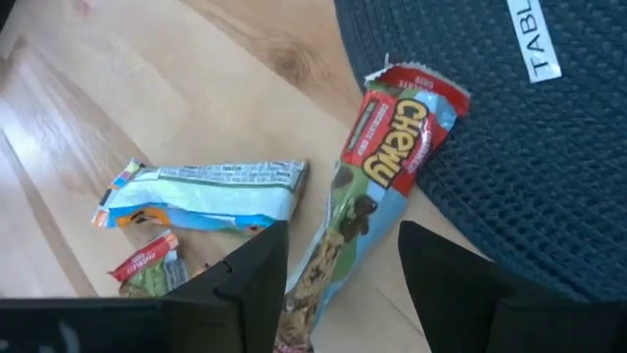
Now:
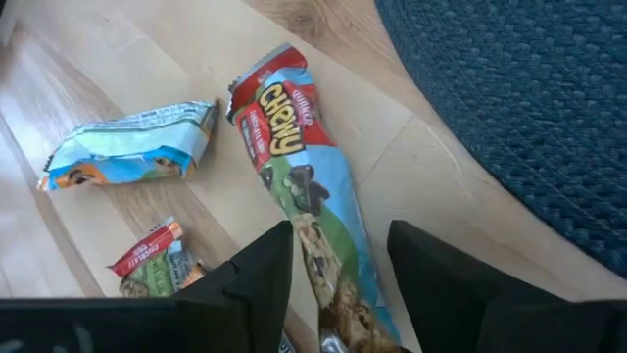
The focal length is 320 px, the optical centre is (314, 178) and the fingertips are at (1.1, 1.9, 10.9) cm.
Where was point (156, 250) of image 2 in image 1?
[153, 258]
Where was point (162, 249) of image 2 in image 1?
[158, 257]
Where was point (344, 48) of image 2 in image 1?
[323, 94]
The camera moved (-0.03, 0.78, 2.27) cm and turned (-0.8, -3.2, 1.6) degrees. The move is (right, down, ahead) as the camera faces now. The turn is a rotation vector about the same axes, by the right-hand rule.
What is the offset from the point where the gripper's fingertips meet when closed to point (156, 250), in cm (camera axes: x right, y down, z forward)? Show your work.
In image 1: (153, 258)
Lens distortion: small
Corrected for the turn = (153, 258) rotated by (0.8, 3.2, -1.6) degrees = (177, 255)
Shift in x = 177 - 156 = 21 px
Pixels from centre = 177 - 314 = -137 px
Depth = (focal length · move right - pixels from centre · move ahead) / shift = (320 · (-0.03) - (-137) · 2.27) / 21 = (-9.6 - (-310.99)) / 21 = 301.39 / 21 = 14.4 cm
Right of the camera = (x - centre x) · depth / focal length = (156 - 314) · 14.4 / 320 = -7.1 cm
Down from the camera = (y - centre y) · depth / focal length = (250 - 178) · 14.4 / 320 = 3.2 cm
From the fingertips = (right, down, depth) - fingertips = (-7.1, 3.2, 14.4) - (1.1, 1.9, 10.9) = (-8.2, 1.3, 3.5) cm
If I closed now, would that point be between the fingertips? no
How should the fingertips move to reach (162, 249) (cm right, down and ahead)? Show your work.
In image 1: (158, 257)
Lens distortion: small
Corrected for the turn = (158, 257) rotated by (0.8, 3.2, -1.6) degrees = (182, 254)
Shift in x = 182 - 162 = 20 px
Pixels from centre = 182 - 314 = -132 px
Depth = (focal length · move right - pixels from centre · move ahead) / shift = (320 · (-0.03) - (-132) · 2.27) / 20 = (-9.6 - (-299.64)) / 20 = 290.04 / 20 = 14.5 cm
Right of the camera = (x - centre x) · depth / focal length = (162 - 314) · 14.5 / 320 = -6.9 cm
Down from the camera = (y - centre y) · depth / focal length = (249 - 178) · 14.5 / 320 = 3.2 cm
From the fingertips = (right, down, depth) - fingertips = (-6.9, 3.2, 14.5) - (1.1, 1.9, 10.9) = (-8.0, 1.3, 3.6) cm
If I closed now, would that point be between the fingertips? no
